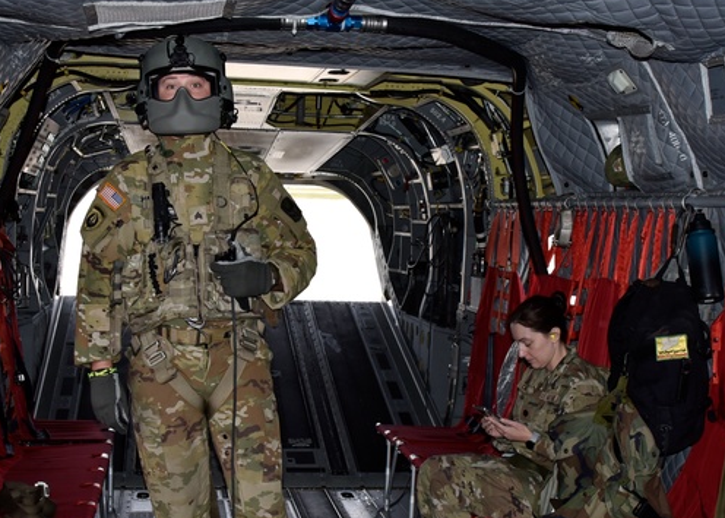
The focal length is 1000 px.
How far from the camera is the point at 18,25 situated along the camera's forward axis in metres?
4.67

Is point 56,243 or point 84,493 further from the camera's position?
point 56,243

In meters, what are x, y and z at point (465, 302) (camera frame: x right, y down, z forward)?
(0.91, 0.39, 8.83)

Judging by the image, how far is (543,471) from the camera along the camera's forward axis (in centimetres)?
513

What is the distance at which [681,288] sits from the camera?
4.73 meters

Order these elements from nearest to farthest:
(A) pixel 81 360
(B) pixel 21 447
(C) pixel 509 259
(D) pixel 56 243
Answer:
(A) pixel 81 360 < (B) pixel 21 447 < (C) pixel 509 259 < (D) pixel 56 243

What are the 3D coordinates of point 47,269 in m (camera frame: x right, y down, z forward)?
(-3.24, 0.12, 10.40)

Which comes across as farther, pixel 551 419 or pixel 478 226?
pixel 478 226

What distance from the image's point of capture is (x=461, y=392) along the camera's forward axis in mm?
8689

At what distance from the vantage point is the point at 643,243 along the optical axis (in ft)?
18.1

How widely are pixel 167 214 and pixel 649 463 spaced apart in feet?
7.62

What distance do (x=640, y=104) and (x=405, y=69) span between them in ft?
5.38

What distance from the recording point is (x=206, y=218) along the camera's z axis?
431 centimetres

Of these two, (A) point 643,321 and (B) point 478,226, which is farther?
(B) point 478,226

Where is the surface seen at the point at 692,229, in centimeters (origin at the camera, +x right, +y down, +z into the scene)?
(162, -14, 493)

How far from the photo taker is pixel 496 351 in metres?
7.71

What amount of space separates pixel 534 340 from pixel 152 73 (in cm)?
226

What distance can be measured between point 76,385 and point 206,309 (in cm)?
564

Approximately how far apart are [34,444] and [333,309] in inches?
202

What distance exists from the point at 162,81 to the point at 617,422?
246 cm

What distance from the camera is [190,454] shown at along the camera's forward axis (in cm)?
428

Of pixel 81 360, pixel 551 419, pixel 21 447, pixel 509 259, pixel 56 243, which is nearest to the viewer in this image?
pixel 81 360

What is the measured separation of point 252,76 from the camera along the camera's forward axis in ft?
23.9
